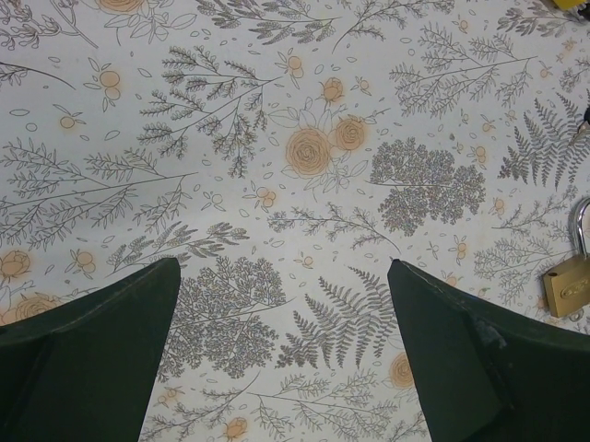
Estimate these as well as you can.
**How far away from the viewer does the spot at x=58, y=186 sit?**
0.253 m

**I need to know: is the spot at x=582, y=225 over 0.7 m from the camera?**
no

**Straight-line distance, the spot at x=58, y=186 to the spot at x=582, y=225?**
0.518 m

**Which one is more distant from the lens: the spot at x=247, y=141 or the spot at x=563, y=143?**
the spot at x=563, y=143

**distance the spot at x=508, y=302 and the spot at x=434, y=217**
0.140 m

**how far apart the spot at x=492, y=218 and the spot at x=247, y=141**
0.261 m

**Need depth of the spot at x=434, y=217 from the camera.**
0.346 m

